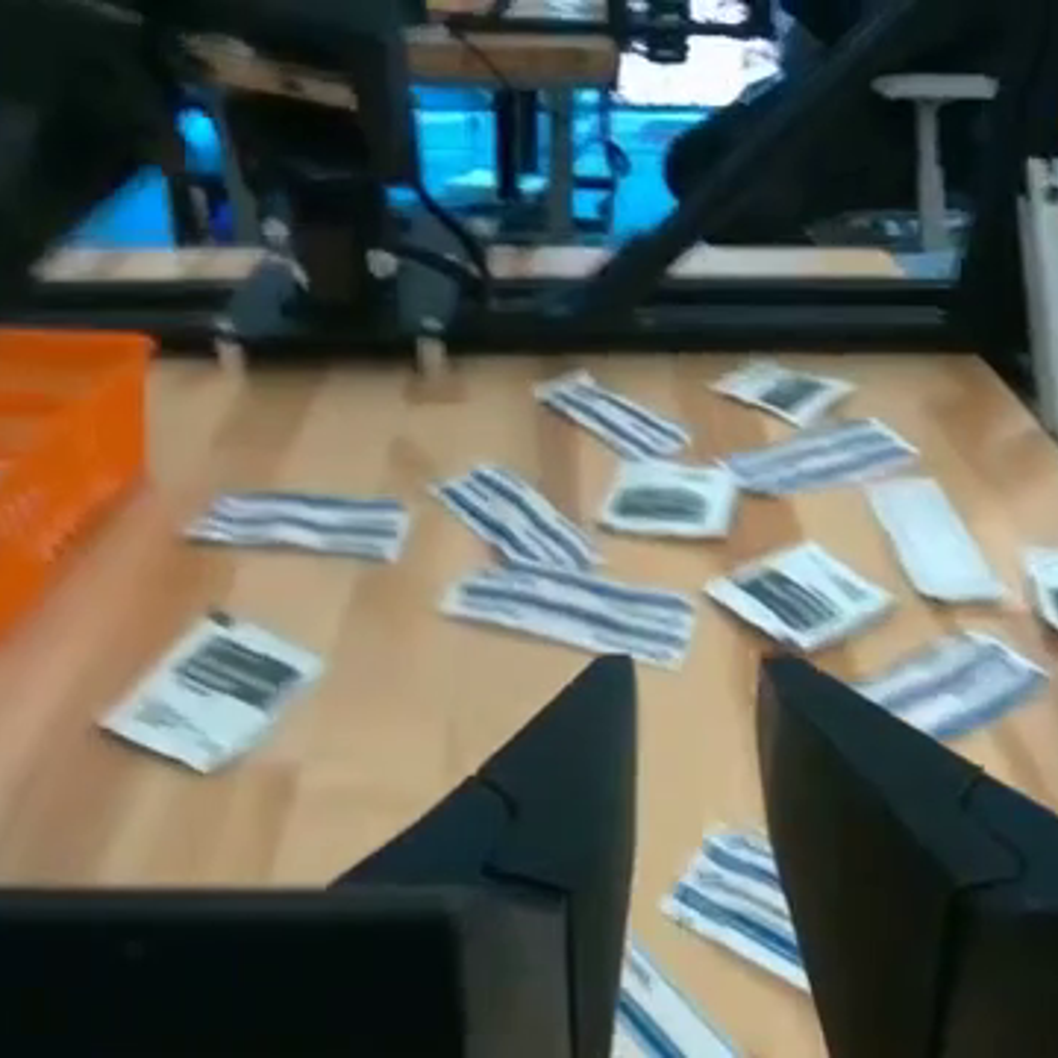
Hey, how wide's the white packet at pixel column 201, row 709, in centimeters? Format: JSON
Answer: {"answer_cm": 5.4}
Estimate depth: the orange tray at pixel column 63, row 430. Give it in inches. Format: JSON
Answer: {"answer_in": 13.8}
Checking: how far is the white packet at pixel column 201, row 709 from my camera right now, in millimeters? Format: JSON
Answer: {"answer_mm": 304}
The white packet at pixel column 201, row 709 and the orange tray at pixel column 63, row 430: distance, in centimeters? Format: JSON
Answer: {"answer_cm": 12.8}
